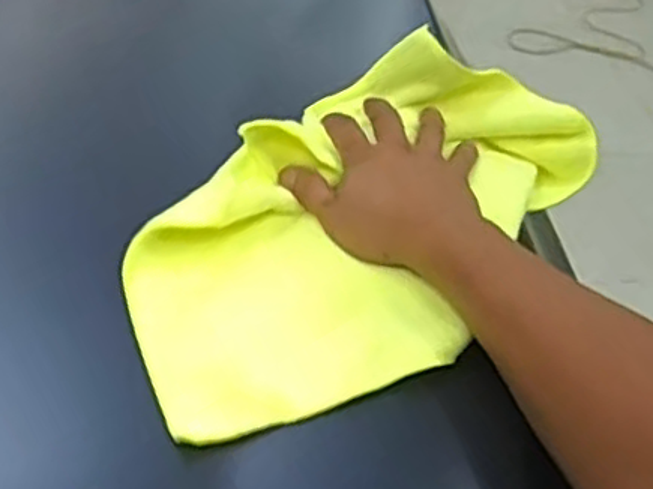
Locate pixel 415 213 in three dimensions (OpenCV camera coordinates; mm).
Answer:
(52, -18, 515)

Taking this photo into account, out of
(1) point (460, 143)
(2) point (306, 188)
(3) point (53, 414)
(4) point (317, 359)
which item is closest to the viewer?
(4) point (317, 359)

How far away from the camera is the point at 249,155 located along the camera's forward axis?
59.2cm

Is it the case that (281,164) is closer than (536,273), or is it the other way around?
(536,273)

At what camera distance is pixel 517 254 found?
49.2 centimetres

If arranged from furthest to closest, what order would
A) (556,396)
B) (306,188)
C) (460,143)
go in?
(460,143)
(306,188)
(556,396)

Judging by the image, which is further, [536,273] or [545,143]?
[545,143]

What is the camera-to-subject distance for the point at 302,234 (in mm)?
563

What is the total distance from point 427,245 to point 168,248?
0.157m

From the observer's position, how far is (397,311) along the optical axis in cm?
52.1

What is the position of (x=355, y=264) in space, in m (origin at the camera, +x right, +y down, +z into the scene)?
(0.018, 0.013, 0.545)

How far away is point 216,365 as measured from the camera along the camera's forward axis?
1.637ft

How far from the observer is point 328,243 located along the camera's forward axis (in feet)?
1.825

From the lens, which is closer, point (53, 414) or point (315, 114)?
point (315, 114)

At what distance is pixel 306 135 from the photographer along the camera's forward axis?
2.005 feet

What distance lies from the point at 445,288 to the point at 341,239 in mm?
81

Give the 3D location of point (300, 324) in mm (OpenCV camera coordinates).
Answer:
(-15, 48, 522)

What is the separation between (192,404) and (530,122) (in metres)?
0.336

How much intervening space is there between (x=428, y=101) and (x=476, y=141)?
5.1 cm

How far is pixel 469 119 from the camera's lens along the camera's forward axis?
663mm

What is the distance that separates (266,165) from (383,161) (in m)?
0.083

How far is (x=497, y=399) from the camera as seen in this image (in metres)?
0.480

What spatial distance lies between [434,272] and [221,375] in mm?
137
